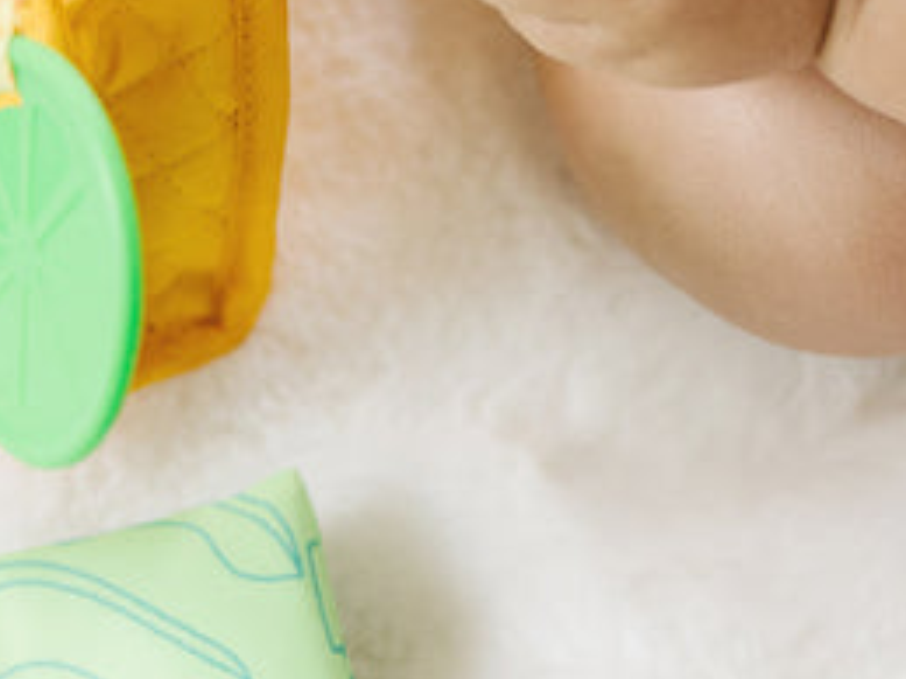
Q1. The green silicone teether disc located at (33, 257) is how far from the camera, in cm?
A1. 58.9 cm

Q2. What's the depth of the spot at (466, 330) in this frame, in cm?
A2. 65.8 cm

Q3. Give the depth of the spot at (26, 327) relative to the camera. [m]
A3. 0.593 m

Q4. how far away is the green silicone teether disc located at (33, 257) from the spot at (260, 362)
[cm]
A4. 7.0 cm

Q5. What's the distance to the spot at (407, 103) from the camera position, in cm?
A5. 66.5 cm

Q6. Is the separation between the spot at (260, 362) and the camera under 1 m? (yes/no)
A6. yes

